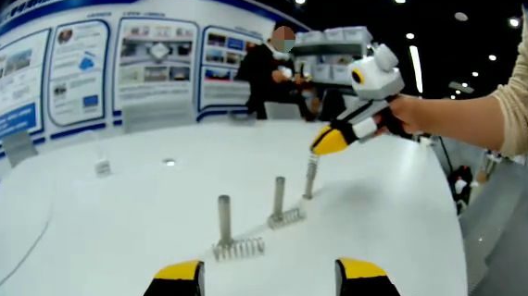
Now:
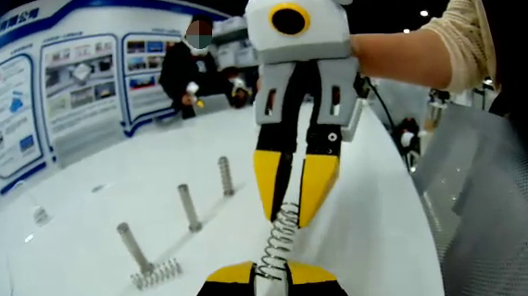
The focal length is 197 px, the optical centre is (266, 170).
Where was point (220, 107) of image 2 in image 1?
[292, 117]
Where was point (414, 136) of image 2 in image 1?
[466, 185]
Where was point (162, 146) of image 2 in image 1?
[237, 139]
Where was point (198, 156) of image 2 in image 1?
[275, 157]
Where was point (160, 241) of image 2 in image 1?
[241, 222]
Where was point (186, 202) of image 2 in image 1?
[279, 192]
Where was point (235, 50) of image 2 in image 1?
[312, 64]
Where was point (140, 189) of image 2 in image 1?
[217, 172]
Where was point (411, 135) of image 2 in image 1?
[464, 184]
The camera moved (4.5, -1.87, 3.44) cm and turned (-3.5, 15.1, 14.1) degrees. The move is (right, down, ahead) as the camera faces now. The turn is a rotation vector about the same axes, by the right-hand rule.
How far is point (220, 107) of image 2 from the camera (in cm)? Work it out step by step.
In image 1: (292, 117)
Lens distortion: small
Without the rotation = (292, 117) rotated by (3.5, -15.1, -14.1) degrees = (225, 105)
Shift in x = 225 - 220 = 5 px, too small to triangulate
Depth ≈ 148.0 cm
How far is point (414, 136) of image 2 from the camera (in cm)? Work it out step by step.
In image 1: (466, 185)
Lens distortion: too large to triangulate
Depth ≈ 74.6 cm
